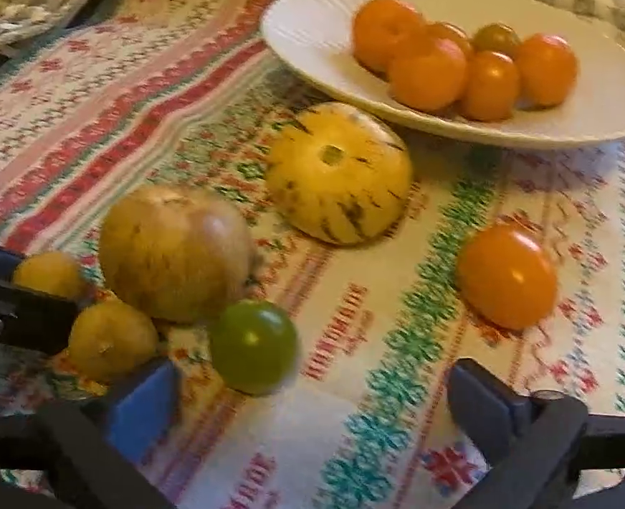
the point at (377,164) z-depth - 180 mm.
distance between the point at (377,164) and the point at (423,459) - 98 mm.
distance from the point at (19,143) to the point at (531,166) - 266 mm.
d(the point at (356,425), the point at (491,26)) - 240 mm.
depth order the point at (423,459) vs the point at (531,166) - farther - The point at (531,166).
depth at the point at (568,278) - 190 mm.
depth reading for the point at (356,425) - 149 mm.
